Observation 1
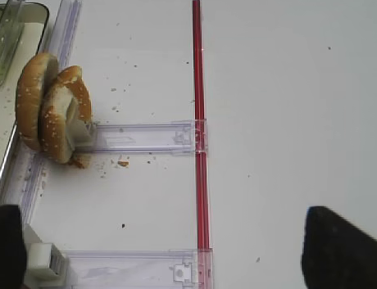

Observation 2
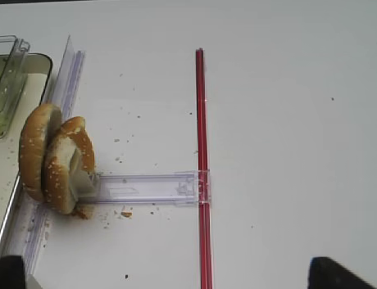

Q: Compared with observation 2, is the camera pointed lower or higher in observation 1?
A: lower
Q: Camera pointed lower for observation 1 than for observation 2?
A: yes
